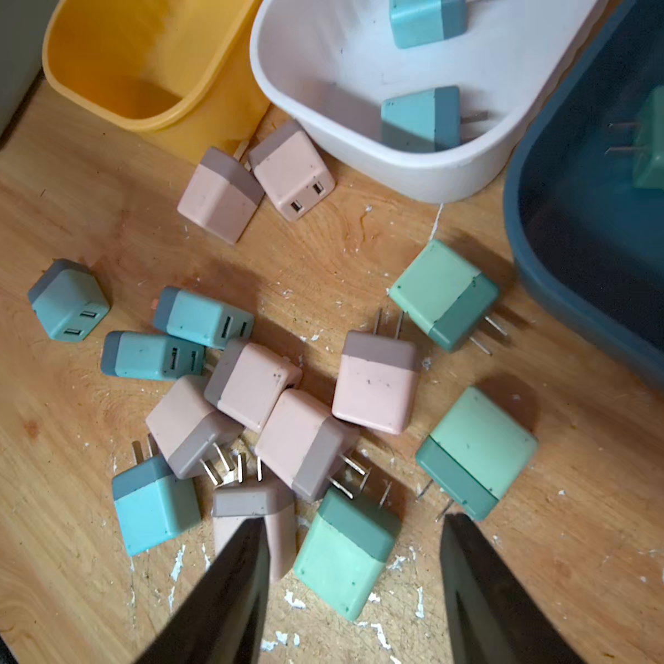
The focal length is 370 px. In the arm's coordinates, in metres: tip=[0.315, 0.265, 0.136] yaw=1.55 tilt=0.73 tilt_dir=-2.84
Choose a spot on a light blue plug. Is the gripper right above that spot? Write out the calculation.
Light blue plug: pixel (68, 302)
Where the gripper would land: (416, 470)
Offset right in the picture ≈ -0.245 m
Offset up in the picture ≈ 0.102 m
Picture right, in the arm's axes = (cos(yaw), sin(yaw)) = (cos(1.55), sin(1.55)) = (0.021, 1.000)
Picture up, in the arm's axes = (-sin(yaw), cos(yaw)) = (-1.000, 0.021)
Move = offset right × picture right + offset up × picture up = -0.245 × (0.021, 1.000) + 0.102 × (-1.000, 0.021) = (-0.107, -0.243) m
Goal = tip + move = (0.315, 0.265) + (-0.107, -0.243) = (0.208, 0.022) m
Distance to move = √((-0.107)² + (-0.243)²) = 0.266 m
Lined up (within 0.02 m)? 0.266 ≥ 0.02, so no
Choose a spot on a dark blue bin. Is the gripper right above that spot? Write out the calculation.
Dark blue bin: pixel (611, 245)
Where the gripper would land: (416, 470)
Offset right in the picture ≈ 0.108 m
Offset up in the picture ≈ 0.111 m
Picture right, in the arm's axes = (cos(yaw), sin(yaw)) = (cos(1.55), sin(1.55)) = (0.021, 1.000)
Picture up, in the arm's axes = (-sin(yaw), cos(yaw)) = (-1.000, 0.021)
Move = offset right × picture right + offset up × picture up = 0.108 × (0.021, 1.000) + 0.111 × (-1.000, 0.021) = (-0.109, 0.110) m
Goal = tip + move = (0.315, 0.265) + (-0.109, 0.110) = (0.206, 0.375) m
Distance to move = √((-0.109)² + 0.110²) = 0.155 m
Lined up (within 0.02 m)? 0.155 ≥ 0.02, so no
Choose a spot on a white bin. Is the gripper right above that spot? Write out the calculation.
White bin: pixel (330, 65)
Where the gripper would land: (416, 470)
Offset right in the picture ≈ -0.049 m
Offset up in the picture ≈ 0.252 m
Picture right, in the arm's axes = (cos(yaw), sin(yaw)) = (cos(1.55), sin(1.55)) = (0.021, 1.000)
Picture up, in the arm's axes = (-sin(yaw), cos(yaw)) = (-1.000, 0.021)
Move = offset right × picture right + offset up × picture up = -0.049 × (0.021, 1.000) + 0.252 × (-1.000, 0.021) = (-0.253, -0.044) m
Goal = tip + move = (0.315, 0.265) + (-0.253, -0.044) = (0.062, 0.221) m
Distance to move = √((-0.253)² + (-0.044)²) = 0.257 m
Lined up (within 0.02 m)? 0.257 ≥ 0.02, so no
